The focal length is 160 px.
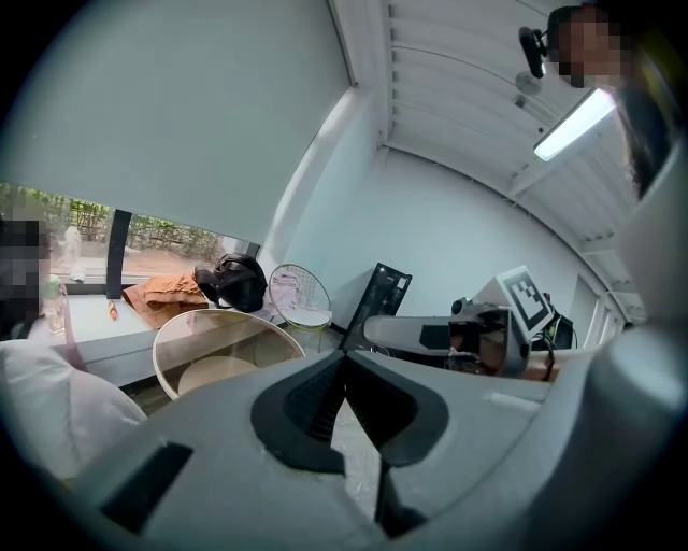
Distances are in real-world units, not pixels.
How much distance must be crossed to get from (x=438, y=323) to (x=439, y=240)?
2204mm

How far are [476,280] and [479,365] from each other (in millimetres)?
2396

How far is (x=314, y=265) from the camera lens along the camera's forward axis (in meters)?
1.746

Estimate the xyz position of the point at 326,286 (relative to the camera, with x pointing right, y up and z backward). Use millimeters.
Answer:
(-233, -218, -2191)

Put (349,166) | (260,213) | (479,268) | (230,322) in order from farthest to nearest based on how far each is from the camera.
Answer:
(479,268)
(349,166)
(260,213)
(230,322)

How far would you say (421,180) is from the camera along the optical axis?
1.977 metres

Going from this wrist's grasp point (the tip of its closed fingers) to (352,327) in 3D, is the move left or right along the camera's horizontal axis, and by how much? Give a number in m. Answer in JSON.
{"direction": "right", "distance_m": 0.089}

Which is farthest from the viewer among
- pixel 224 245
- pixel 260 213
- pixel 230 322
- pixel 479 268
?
pixel 479 268

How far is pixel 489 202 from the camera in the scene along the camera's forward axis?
5.865ft

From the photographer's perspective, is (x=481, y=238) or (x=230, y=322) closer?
(x=230, y=322)

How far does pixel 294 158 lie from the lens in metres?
1.056

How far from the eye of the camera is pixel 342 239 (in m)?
2.148

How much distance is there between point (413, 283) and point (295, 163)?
1850mm

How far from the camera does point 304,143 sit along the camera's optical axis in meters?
1.067

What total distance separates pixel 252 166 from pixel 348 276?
5.373ft

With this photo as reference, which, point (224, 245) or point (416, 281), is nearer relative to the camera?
point (224, 245)

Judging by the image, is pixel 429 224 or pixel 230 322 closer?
pixel 230 322

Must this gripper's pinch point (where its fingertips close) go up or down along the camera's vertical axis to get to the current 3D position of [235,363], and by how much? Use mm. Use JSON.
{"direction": "down", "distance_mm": 444}

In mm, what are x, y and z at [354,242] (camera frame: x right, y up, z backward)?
(143, 373, -2125)

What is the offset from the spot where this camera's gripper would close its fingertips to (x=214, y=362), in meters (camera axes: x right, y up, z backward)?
(-0.665, -0.413, -0.525)

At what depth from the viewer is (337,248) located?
2.159m

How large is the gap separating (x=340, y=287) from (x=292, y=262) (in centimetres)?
99.4

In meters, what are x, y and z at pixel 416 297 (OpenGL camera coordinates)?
(0.946, -0.347, -1.982)

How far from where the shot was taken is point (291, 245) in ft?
3.893

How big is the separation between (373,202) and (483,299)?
2.182m

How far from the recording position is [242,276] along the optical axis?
0.827 metres

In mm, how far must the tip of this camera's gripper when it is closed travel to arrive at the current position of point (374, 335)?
39
